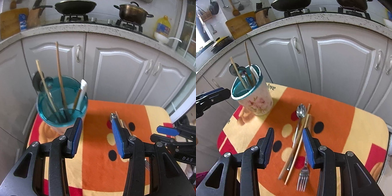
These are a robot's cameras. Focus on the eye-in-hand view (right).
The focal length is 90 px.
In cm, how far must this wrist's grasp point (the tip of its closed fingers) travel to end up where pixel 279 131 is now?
15.0

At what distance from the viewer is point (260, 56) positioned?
2.415 feet

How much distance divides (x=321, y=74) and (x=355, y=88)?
23.2 cm

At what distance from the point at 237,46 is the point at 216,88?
35.1 cm

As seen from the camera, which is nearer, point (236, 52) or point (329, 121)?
point (329, 121)

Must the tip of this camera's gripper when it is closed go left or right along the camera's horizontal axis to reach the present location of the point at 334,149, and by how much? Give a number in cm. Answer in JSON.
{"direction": "right", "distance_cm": 11.4}

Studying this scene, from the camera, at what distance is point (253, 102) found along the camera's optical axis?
25.1 centimetres

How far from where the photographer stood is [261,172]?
184 millimetres

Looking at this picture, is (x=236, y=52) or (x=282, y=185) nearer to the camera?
(x=282, y=185)

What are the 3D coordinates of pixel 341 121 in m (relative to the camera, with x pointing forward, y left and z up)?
(0.235, -0.136, -0.065)

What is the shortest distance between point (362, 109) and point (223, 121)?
1107 millimetres

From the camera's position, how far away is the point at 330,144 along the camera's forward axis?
0.203 meters

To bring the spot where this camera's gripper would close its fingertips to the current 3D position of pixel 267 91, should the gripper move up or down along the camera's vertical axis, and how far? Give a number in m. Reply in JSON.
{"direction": "up", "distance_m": 0.069}

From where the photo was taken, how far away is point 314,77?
24.76 inches

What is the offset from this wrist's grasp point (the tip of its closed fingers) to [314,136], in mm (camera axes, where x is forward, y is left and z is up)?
(104, -66, -52)

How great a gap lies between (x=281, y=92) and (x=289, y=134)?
0.569ft

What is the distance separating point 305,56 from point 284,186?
612 millimetres

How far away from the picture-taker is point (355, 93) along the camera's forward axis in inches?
19.76

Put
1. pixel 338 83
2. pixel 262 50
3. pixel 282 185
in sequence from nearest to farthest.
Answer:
pixel 282 185 → pixel 338 83 → pixel 262 50

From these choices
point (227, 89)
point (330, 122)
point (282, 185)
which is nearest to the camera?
point (227, 89)

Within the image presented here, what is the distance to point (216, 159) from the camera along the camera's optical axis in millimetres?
526

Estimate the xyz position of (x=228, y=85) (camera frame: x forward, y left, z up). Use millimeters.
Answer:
(576, 498, 107)

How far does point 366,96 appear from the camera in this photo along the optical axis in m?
0.465

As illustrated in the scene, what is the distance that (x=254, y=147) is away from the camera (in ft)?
0.223

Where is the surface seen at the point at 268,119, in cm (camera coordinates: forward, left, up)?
(29.5, 8.3, -7.3)

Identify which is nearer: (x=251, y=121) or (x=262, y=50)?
(x=251, y=121)

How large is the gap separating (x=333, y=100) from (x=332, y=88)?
1.152ft
